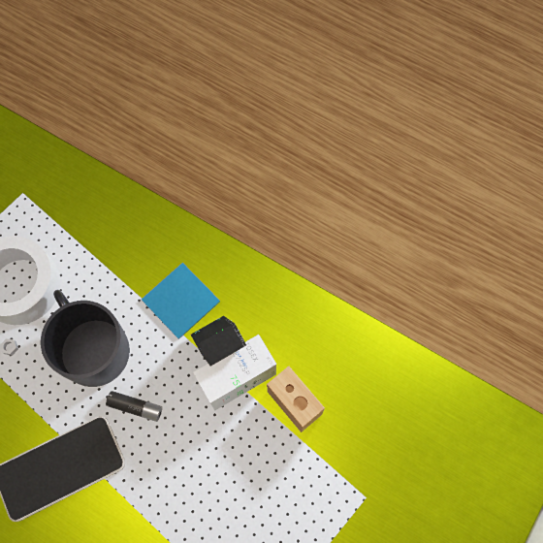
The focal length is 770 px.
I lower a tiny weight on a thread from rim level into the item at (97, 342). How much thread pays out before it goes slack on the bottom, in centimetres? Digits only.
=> 7
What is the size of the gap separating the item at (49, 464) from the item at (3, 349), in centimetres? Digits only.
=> 13
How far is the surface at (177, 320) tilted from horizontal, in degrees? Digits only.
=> 0
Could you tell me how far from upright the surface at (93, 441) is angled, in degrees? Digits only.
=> 90
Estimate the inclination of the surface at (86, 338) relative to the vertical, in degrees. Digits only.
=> 90
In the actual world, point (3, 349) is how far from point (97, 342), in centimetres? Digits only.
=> 12
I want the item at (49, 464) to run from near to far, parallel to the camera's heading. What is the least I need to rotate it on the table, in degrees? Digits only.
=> 64
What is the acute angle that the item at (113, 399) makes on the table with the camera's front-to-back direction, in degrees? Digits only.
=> 72
